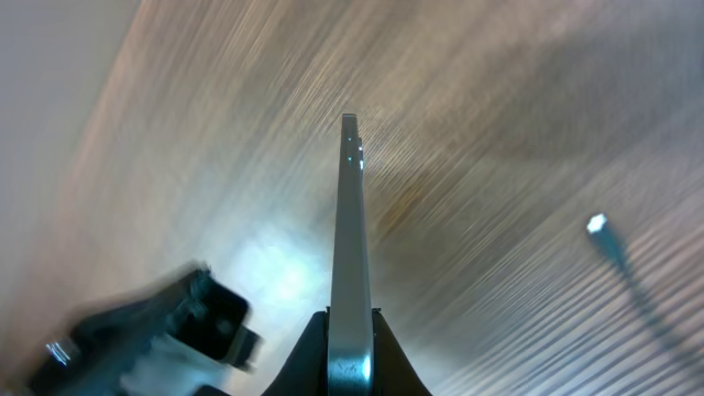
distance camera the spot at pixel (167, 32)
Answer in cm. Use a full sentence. The camera depth at the spot at pixel (167, 32) is 39.9 cm.
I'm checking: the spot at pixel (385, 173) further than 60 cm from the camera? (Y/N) N
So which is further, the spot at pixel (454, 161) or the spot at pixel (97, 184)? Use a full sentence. Looking at the spot at pixel (454, 161) and the spot at pixel (97, 184), the one further back is the spot at pixel (97, 184).
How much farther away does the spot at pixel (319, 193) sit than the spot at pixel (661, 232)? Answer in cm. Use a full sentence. The spot at pixel (319, 193) is farther from the camera than the spot at pixel (661, 232) by 10.4 cm.
